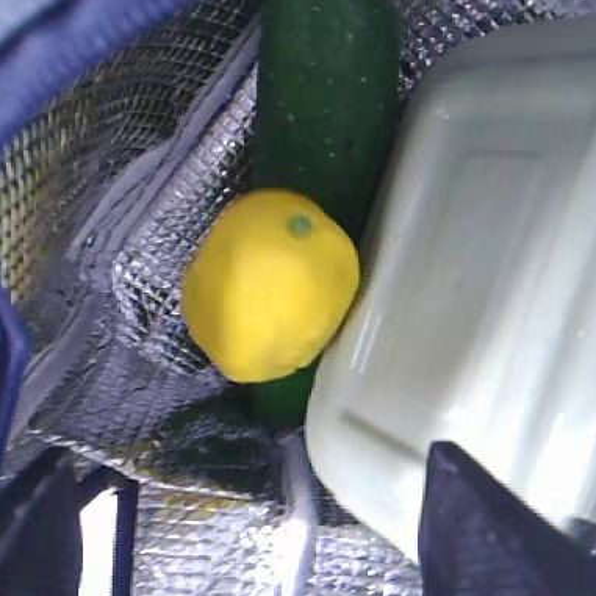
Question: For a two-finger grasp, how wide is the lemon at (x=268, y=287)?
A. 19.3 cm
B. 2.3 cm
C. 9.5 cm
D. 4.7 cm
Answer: D

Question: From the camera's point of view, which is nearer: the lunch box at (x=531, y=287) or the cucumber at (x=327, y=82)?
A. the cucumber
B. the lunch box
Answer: B

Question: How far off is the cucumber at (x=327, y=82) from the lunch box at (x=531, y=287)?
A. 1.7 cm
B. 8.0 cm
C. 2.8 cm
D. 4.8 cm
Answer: B

